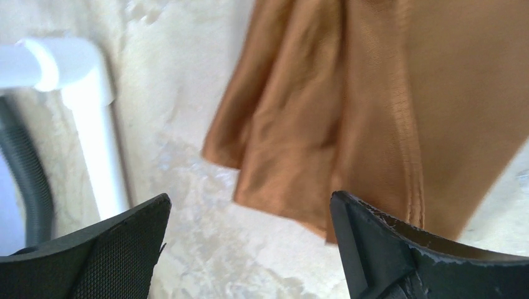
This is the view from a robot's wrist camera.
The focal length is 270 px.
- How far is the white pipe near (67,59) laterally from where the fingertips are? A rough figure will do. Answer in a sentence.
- The off-center distance of the white pipe near (67,59) from the gripper centerline is 13 cm to the left.
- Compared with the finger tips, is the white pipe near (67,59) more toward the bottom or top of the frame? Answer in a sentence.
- The white pipe near (67,59) is closer to the top edge than the finger tips.
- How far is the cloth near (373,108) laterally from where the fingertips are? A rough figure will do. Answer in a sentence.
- The off-center distance of the cloth near (373,108) from the gripper centerline is 6 cm to the right.
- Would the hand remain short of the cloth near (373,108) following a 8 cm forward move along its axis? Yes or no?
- no
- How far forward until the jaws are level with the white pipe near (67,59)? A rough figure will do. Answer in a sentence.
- The remaining forward travel before the fingers are even with the white pipe near (67,59) is 9 cm.
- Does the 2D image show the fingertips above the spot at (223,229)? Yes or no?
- Yes.
